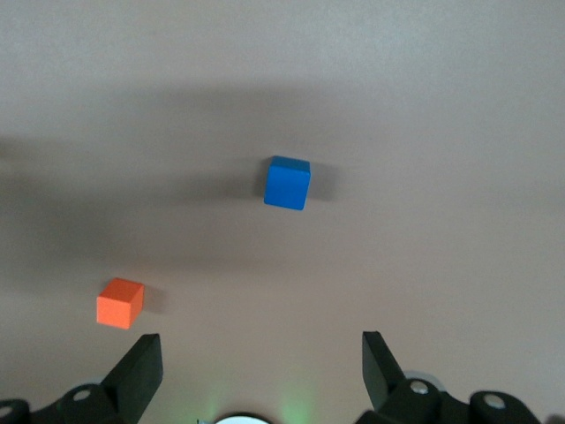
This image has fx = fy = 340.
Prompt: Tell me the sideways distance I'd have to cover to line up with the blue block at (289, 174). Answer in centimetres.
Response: Right 1.8cm.

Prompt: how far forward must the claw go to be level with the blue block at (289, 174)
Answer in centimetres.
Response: 25.0cm.

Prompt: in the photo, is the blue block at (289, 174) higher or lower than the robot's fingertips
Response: Higher.

